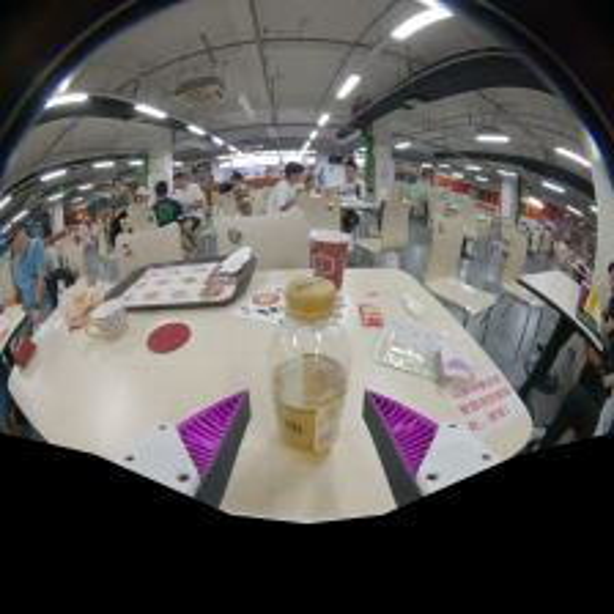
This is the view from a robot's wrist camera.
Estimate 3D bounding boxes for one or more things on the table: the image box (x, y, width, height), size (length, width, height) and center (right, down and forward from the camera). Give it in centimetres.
plastic bottle: [269, 277, 82, 181], [4.7, 4.4, 17.8], [0.2, 7.4, 17.3] cm

